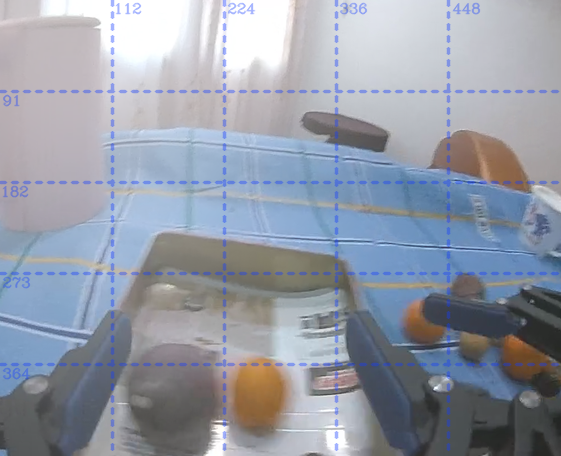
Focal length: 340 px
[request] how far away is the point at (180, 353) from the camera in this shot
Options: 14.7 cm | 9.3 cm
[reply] 14.7 cm
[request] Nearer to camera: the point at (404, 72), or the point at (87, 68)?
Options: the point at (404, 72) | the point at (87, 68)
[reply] the point at (87, 68)
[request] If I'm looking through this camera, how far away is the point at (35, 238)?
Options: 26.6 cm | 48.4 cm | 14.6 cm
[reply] 26.6 cm
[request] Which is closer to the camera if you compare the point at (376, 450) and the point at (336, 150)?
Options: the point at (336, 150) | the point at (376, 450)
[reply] the point at (376, 450)
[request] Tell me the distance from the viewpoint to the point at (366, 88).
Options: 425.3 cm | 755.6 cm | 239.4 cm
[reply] 239.4 cm
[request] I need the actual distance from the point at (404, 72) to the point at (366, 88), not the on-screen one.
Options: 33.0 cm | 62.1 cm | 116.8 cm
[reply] 33.0 cm
